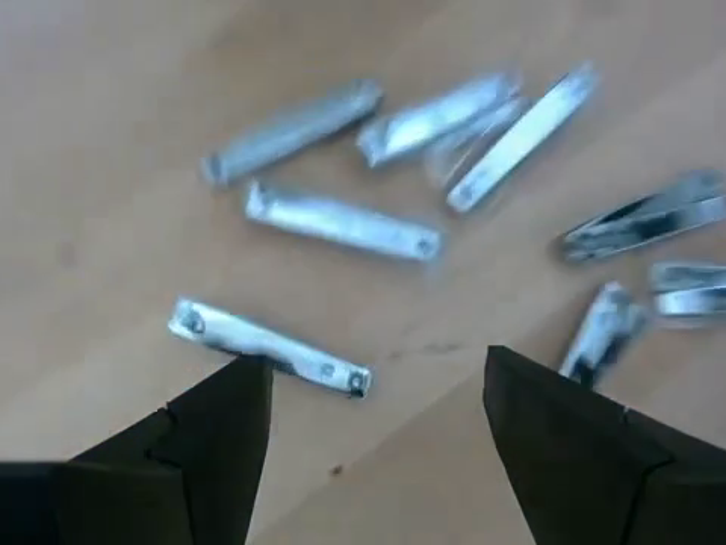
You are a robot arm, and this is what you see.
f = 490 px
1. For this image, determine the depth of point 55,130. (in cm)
roughly 21.0 centimetres
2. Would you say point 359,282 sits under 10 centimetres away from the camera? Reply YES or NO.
NO
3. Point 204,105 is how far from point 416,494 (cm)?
roughly 18.9 centimetres
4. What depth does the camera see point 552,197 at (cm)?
roughly 22.1 centimetres
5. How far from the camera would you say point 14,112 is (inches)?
roughly 8.3 inches
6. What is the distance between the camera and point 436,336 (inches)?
roughly 8.1 inches
